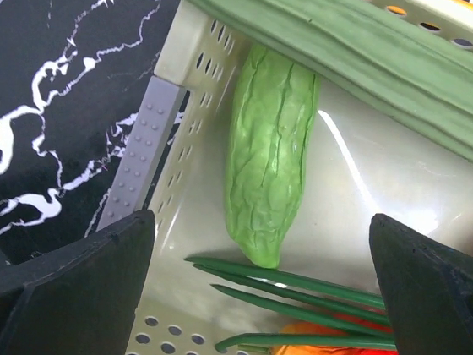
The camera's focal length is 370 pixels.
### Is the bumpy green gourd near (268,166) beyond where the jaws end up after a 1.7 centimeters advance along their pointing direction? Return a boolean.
true

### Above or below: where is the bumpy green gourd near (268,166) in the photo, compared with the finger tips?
above

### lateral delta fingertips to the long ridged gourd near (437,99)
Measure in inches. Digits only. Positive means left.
-2.6

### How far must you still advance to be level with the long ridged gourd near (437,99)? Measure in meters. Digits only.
0.025

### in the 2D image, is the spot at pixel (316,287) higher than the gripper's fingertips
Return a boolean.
false

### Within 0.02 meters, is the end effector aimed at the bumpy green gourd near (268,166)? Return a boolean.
true

